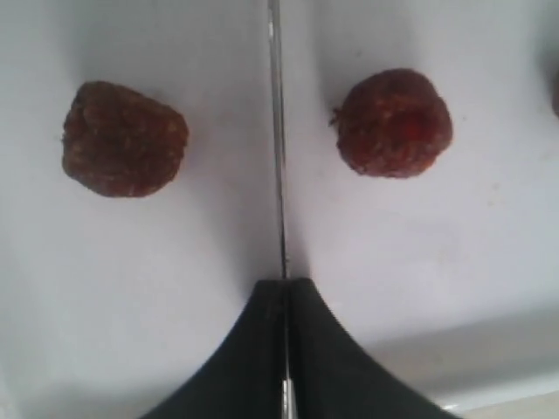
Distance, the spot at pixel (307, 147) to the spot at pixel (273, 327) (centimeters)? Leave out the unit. 4.8
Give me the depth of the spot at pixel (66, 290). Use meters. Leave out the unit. 0.125
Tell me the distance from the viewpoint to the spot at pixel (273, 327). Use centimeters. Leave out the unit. 9.1
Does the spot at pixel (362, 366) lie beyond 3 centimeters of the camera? Yep.
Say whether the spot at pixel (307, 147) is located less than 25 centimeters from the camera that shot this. Yep.
